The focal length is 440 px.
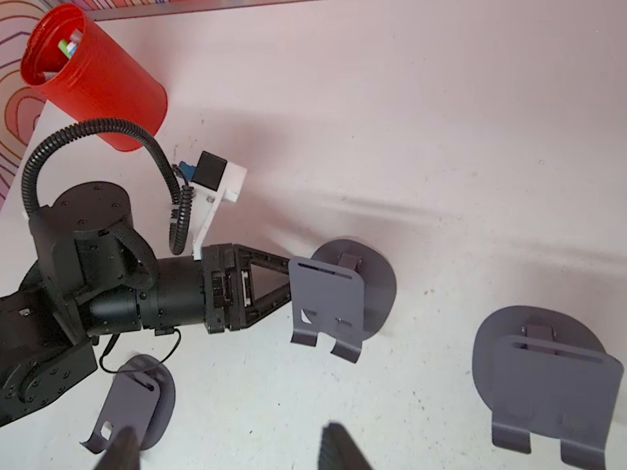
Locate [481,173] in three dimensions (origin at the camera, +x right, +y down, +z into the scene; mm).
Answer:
(144, -53, 421)

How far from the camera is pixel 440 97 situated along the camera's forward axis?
455mm

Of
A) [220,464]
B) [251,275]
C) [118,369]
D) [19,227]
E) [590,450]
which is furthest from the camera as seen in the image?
[19,227]

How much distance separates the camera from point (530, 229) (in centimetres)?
39.7

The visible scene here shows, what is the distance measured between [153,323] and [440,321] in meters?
0.241

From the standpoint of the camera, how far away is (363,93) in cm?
48.2

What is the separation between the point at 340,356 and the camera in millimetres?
378

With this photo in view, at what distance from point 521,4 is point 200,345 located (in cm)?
45.2

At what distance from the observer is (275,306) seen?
386 millimetres

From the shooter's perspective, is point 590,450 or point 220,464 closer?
point 590,450

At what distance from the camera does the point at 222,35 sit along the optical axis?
573mm

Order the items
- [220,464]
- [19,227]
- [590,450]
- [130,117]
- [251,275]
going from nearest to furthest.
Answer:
1. [590,450]
2. [251,275]
3. [220,464]
4. [130,117]
5. [19,227]

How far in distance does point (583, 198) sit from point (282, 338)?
0.275 meters

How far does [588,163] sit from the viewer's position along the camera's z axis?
0.400 m

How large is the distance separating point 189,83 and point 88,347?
36.9 centimetres

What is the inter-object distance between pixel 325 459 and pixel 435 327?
32.4 centimetres

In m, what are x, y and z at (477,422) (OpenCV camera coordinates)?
(0.118, 0.131, 0.370)

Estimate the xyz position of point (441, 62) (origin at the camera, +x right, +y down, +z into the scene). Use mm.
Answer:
(125, -165, 464)

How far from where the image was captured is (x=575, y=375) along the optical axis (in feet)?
0.951

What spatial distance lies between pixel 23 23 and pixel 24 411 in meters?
0.649

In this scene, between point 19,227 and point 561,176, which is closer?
point 561,176

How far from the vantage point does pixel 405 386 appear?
1.277ft

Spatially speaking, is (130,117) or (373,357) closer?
(373,357)
